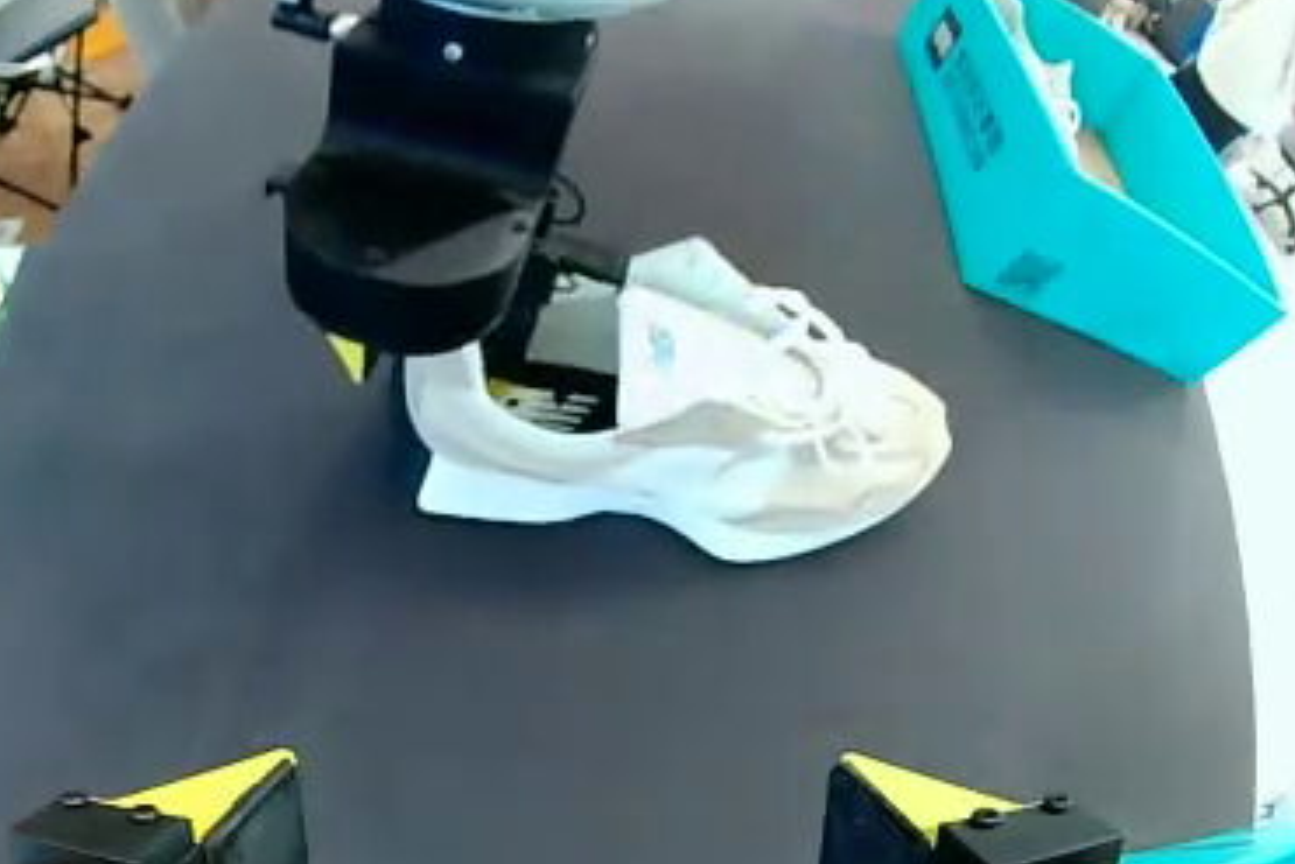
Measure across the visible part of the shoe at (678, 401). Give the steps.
Actual size: about 13.0 cm
Endpoints: (659, 521), (704, 242)
Apparent size = sqrt((704 - 659)^2 + (521 - 242)^2) = 283 px
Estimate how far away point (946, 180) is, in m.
0.511
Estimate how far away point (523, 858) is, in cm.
30.8
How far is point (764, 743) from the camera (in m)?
0.344
